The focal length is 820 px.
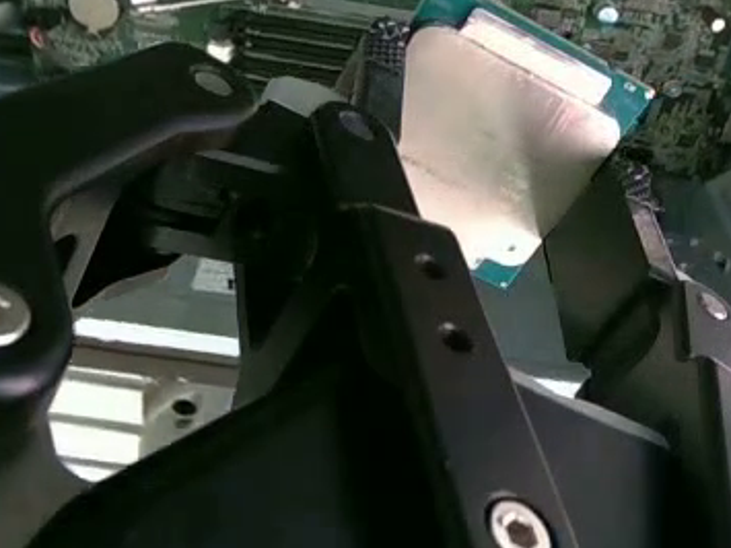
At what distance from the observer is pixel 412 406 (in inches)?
2.79

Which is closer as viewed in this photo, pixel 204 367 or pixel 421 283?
pixel 421 283

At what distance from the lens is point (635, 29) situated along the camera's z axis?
1.041ft

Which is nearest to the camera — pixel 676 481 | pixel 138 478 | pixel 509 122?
pixel 138 478

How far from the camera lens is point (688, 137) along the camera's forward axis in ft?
1.13

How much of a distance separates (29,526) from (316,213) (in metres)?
0.05

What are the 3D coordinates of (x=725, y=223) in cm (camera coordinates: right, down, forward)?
(13.0, -1.8, 28.5)

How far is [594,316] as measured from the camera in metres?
0.13

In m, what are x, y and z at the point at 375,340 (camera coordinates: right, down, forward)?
(0.001, 0.006, 0.080)

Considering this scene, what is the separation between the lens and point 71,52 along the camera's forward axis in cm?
35.0

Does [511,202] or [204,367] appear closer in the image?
[511,202]

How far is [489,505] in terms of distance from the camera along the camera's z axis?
0.211 feet

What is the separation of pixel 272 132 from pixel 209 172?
0.044 feet

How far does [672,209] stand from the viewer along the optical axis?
32.9cm

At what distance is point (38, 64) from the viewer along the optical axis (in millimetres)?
356

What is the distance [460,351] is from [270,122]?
0.05 metres

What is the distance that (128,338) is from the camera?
239 mm

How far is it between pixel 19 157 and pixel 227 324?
0.17 m

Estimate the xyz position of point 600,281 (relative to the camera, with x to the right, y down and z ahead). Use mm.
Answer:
(40, 1, 136)

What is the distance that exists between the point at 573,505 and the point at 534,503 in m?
0.01

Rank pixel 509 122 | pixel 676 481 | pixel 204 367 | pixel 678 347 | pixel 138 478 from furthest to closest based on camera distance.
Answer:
1. pixel 204 367
2. pixel 509 122
3. pixel 678 347
4. pixel 676 481
5. pixel 138 478

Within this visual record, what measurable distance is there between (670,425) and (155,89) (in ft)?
0.24
